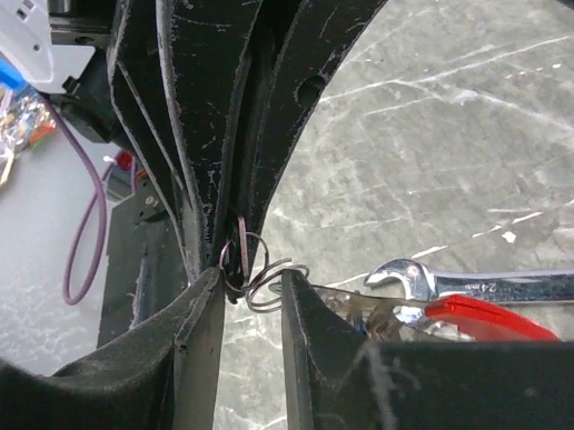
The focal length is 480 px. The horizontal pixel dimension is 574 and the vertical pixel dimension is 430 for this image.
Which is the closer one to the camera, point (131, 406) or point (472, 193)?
point (131, 406)

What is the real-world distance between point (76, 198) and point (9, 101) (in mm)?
540

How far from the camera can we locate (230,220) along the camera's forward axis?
0.466ft

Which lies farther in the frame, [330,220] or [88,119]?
[88,119]

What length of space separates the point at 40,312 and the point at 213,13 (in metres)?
0.55

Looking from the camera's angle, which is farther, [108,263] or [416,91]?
[108,263]

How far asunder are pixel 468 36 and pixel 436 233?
0.17 m

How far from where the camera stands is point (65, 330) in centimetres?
50.2

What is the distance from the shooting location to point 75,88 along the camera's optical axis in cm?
41.8

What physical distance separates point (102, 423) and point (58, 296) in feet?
1.82

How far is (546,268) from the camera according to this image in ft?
0.90

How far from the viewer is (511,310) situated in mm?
273

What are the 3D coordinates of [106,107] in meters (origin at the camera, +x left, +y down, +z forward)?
(0.168, -0.100, 0.442)

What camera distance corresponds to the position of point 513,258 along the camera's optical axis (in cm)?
28.7

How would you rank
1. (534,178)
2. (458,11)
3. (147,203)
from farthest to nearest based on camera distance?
(147,203)
(458,11)
(534,178)

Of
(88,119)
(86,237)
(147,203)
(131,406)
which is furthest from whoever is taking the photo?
(86,237)

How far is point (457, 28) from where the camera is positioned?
1.289 feet

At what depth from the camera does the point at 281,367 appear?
13.39 inches

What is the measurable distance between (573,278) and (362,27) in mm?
217

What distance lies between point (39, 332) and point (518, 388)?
1.926ft

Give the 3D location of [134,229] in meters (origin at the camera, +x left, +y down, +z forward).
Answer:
(0.165, 0.016, 0.514)

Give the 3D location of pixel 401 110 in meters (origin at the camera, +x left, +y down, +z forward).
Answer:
(-0.090, -0.083, 0.387)

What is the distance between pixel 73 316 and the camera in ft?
1.66
